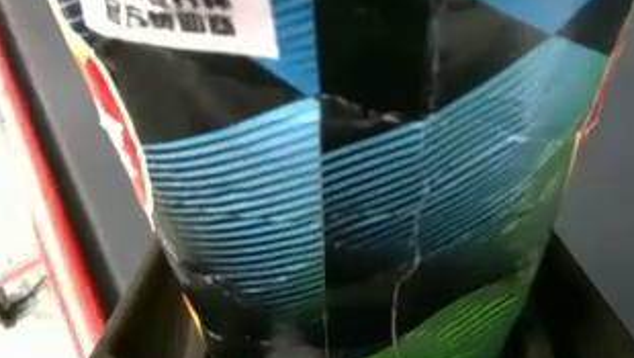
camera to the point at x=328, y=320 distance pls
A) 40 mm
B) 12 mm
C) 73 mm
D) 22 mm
C) 73 mm
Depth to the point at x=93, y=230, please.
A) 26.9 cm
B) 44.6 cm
A) 26.9 cm
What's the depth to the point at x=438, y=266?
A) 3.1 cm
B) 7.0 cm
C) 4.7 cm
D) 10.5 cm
B) 7.0 cm
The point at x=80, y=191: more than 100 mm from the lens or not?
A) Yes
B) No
A) Yes
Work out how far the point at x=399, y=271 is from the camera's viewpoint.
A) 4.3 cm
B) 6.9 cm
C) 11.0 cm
B) 6.9 cm
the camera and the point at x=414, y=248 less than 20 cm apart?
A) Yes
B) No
A) Yes
